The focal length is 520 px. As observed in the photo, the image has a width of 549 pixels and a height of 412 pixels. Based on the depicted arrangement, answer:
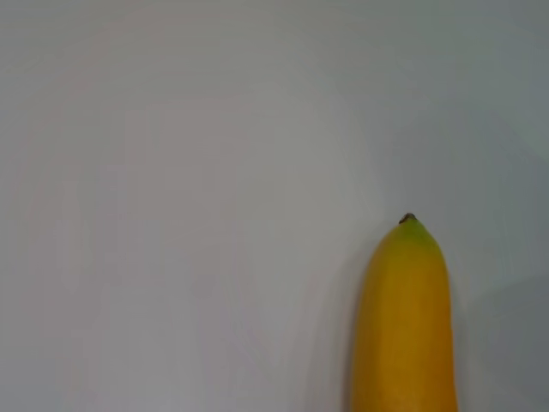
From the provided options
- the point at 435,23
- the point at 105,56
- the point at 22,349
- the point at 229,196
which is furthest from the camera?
the point at 435,23

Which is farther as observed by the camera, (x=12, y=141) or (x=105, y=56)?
(x=105, y=56)

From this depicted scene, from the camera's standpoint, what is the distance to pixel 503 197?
268 mm

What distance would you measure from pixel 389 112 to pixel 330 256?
0.107 metres

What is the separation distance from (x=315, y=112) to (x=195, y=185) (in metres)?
0.085

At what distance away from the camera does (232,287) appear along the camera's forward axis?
0.221 m

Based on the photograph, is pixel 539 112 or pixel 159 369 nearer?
pixel 159 369

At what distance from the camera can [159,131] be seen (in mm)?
270

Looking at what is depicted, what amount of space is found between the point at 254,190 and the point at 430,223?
0.284ft

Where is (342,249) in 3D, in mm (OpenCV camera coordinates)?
(34, 19, 239)

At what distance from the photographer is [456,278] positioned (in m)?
0.236

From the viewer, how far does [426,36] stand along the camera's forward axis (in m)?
0.346

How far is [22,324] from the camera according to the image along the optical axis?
0.203m

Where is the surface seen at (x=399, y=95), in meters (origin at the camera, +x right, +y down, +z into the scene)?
(0.076, -0.066, 0.307)

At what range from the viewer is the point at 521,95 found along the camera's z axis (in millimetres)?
319

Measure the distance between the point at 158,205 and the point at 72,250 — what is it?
4.2 cm

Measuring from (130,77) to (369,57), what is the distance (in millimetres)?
144

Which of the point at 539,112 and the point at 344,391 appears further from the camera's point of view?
the point at 539,112

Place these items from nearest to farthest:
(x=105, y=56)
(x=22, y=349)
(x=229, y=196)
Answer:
(x=22, y=349)
(x=229, y=196)
(x=105, y=56)

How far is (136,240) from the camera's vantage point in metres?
0.230

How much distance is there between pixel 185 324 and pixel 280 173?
0.299 ft

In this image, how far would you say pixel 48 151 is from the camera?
25.4 cm

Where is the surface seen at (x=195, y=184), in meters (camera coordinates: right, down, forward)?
(-0.035, -0.011, 0.252)
